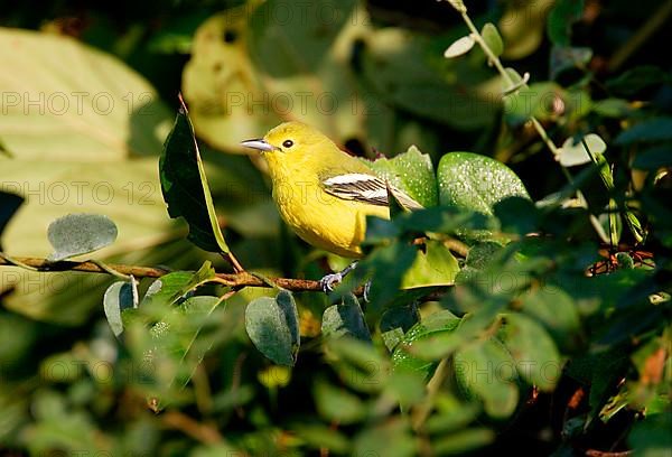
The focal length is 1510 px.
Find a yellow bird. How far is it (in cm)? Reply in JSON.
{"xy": [324, 189], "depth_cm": 69.0}
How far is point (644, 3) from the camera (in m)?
0.754
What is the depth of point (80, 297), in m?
0.725
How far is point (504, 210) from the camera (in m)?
0.419
